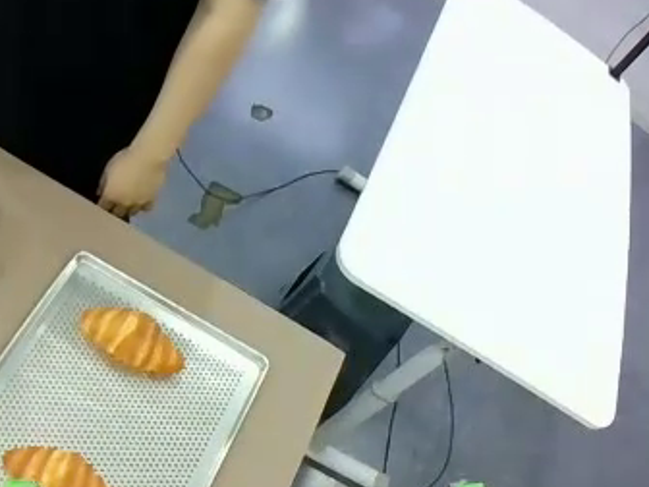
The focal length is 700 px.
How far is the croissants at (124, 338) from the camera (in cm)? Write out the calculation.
Actual span ≈ 12.8 cm
Endpoints: (80, 330), (179, 349)
Span in pixels = sqrt((179 - 80)^2 + (349 - 330)^2) = 101 px
Depth = focal length * actual span / span in pixels = 700 * 12.8 / 101 = 88.7 cm
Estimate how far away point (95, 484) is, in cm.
77.5
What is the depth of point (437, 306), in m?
1.123
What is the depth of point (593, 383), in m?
1.164
